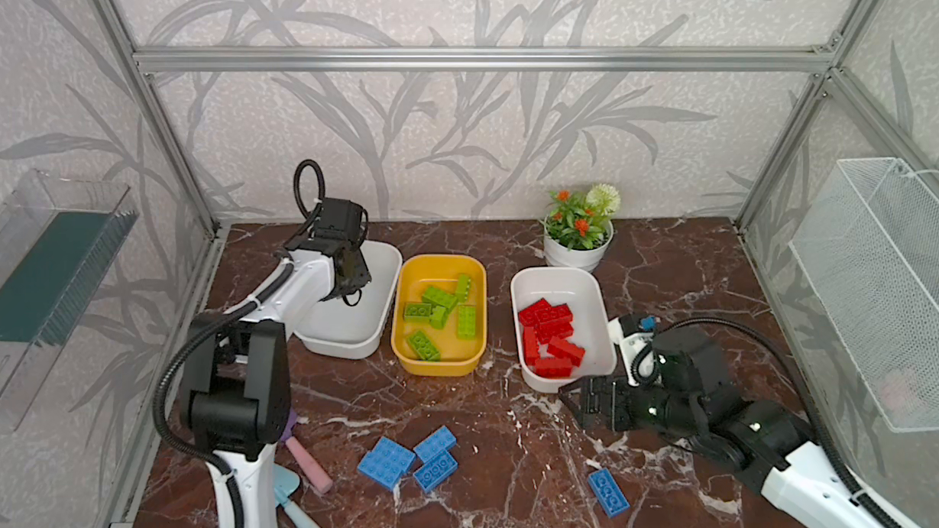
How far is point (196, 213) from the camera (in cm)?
122.6
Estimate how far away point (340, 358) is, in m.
1.011
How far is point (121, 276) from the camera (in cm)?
96.7
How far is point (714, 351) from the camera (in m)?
0.581
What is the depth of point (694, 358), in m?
0.576
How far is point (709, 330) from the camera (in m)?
1.059
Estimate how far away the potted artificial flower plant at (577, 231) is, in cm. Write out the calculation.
Edges: (569, 268), (585, 194)
Real span ≈ 14.3 cm
Span in pixels = √((585 − 569)² + (268 − 194)²) = 76 px
Focal length ≈ 560 px
Distance = focal length × real span ÷ span in pixels = 560 × 14.3 ÷ 76 = 105.4 cm
